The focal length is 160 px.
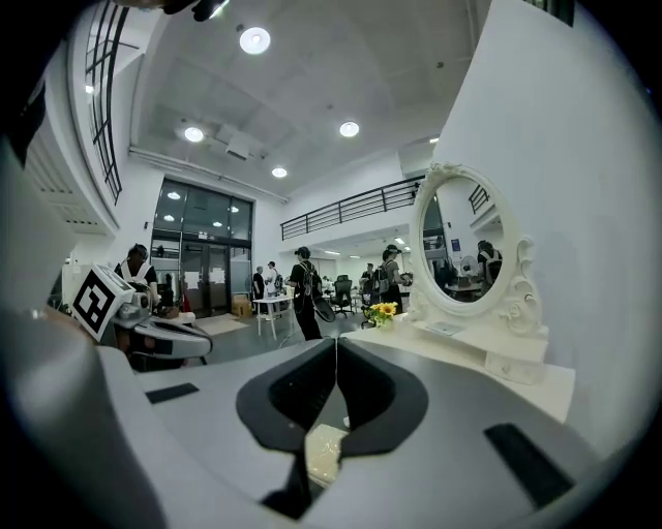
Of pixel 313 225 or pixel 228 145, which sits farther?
pixel 313 225

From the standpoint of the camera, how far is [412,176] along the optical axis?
4.117m

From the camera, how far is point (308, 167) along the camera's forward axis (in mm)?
5062

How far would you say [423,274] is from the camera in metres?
0.769

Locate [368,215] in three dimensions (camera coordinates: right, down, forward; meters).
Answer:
(0.972, -1.388, 4.487)

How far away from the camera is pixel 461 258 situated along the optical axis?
0.595m

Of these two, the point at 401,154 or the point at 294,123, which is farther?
the point at 401,154

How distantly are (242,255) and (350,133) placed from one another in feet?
17.565

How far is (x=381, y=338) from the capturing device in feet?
2.554

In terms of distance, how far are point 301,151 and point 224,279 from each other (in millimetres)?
4984

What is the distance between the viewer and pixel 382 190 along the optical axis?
14.194 feet

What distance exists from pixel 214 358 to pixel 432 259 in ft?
9.654

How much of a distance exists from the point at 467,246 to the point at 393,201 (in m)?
4.088

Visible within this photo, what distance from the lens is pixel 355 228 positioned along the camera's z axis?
4691 millimetres

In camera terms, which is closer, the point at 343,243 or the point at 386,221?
the point at 386,221

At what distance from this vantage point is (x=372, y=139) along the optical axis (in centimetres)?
393.6

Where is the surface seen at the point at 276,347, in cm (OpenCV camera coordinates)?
(-98.9, 143.2, 233.1)

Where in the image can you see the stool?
[324,449]
